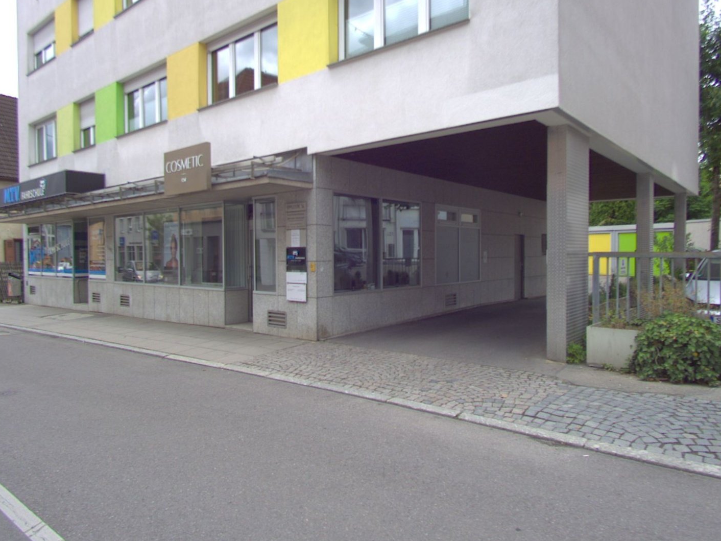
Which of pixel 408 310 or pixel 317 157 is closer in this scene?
pixel 317 157

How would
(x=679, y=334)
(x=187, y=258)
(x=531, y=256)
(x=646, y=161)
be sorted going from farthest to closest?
1. (x=531, y=256)
2. (x=187, y=258)
3. (x=646, y=161)
4. (x=679, y=334)

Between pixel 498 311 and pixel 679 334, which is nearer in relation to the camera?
pixel 679 334

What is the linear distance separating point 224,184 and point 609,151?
22.1 feet

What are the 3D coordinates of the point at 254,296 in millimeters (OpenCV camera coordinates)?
(-2040, 477, 9700)

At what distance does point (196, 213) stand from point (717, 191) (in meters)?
16.6

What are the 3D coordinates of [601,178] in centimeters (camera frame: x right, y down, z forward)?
(585, -217, 1251)

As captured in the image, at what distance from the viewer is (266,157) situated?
8051mm

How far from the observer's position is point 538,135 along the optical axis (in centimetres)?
786

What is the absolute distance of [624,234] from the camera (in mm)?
26071

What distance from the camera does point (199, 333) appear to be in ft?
31.4

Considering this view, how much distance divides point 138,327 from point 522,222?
11.1 m

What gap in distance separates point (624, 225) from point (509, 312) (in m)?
17.7

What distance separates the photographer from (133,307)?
12.8m

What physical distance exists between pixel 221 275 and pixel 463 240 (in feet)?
19.4

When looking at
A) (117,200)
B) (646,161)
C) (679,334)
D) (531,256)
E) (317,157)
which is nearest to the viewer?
(679,334)

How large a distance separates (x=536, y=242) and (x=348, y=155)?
9426 millimetres

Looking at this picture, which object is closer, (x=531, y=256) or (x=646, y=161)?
(x=646, y=161)

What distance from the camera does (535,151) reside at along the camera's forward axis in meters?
8.95

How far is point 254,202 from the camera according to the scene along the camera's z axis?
968cm

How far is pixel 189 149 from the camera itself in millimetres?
8959

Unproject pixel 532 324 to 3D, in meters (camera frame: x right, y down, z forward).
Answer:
(3.28, 1.00, 9.84)

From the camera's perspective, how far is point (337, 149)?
28.2 feet
